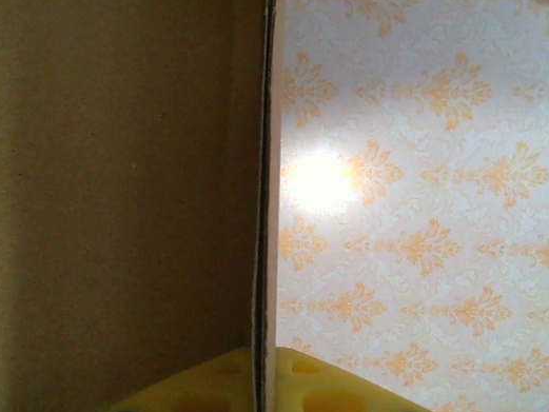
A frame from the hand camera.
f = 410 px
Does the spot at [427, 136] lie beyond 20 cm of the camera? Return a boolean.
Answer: True
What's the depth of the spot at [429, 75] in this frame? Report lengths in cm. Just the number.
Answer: 33.0
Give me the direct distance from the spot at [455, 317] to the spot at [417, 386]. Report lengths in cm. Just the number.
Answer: 9.9
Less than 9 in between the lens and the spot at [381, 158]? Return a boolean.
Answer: False
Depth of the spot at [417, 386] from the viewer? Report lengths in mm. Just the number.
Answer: 455
